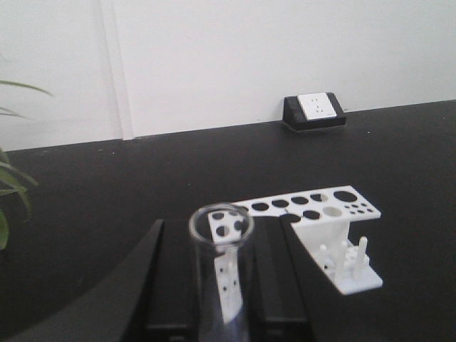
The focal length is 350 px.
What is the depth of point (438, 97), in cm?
112.7
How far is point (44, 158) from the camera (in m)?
0.808
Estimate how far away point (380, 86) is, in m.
1.053
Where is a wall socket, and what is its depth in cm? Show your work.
Location: (317, 107)
Endpoints: (301, 108), (331, 104)
Size in the image = √((331 - 301)² + (108 - 104)²) = 30 px
Actual size ≈ 8.7 cm
Distance = focal length · actual size / size in the image = 350 · 8.7 / 30 = 101.5 cm
